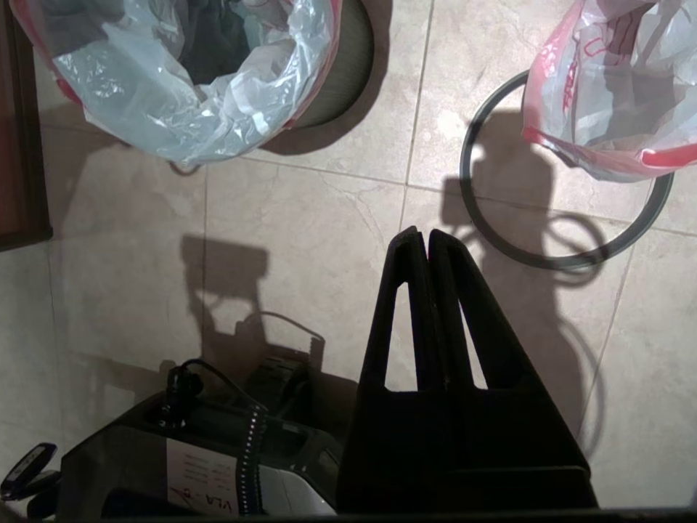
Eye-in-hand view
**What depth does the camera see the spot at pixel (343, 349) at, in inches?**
29 inches

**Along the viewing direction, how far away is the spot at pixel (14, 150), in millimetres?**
775 millimetres

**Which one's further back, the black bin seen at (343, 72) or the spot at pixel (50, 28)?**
the black bin seen at (343, 72)

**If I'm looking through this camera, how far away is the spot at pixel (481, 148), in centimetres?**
59 centimetres

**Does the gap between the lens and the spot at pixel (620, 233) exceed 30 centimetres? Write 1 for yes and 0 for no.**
1

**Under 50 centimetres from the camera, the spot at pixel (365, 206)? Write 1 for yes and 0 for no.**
0

